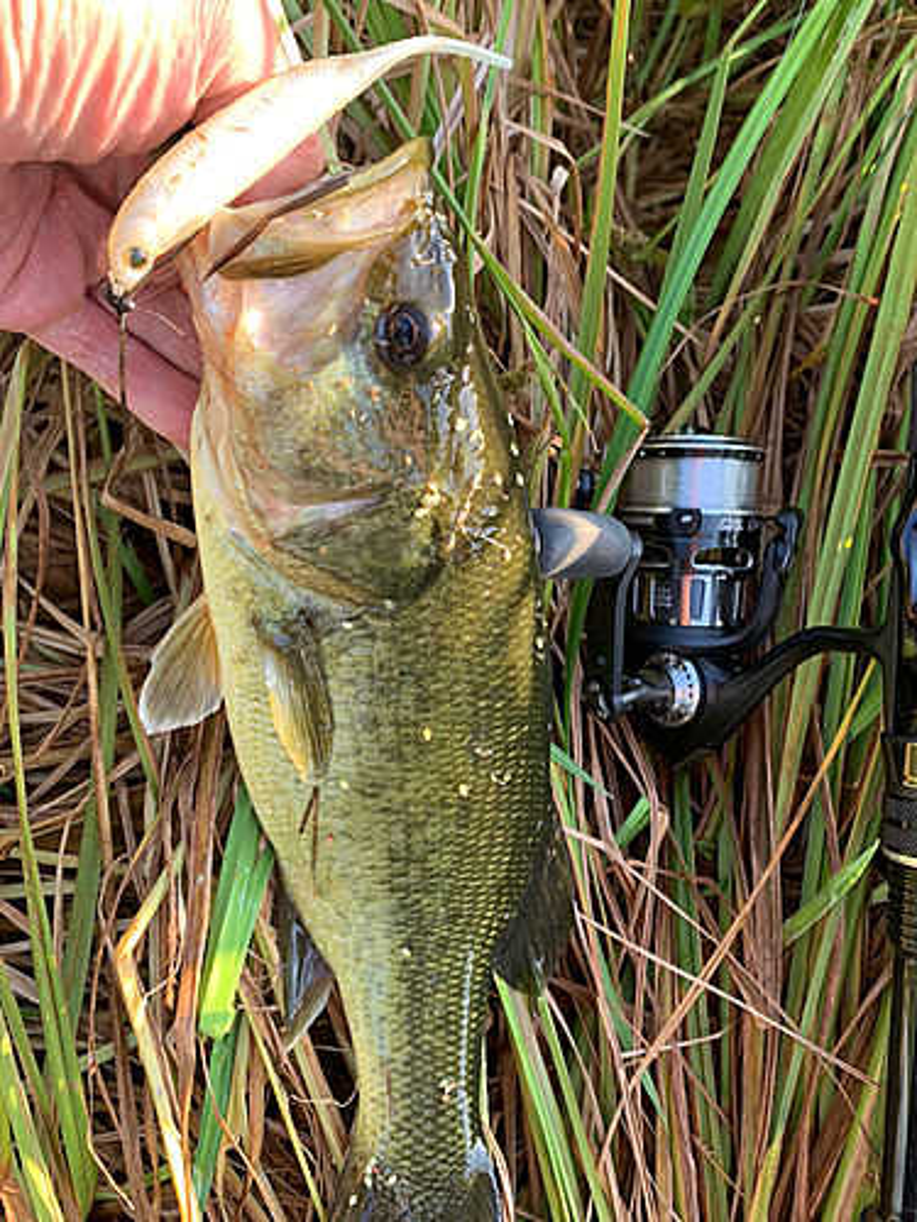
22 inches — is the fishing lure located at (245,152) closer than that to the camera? yep
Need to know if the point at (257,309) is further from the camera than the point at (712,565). nope
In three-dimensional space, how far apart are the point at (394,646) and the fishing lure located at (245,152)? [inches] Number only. 6.3
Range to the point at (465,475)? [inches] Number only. 15.9
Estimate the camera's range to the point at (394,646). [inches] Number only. 15.8
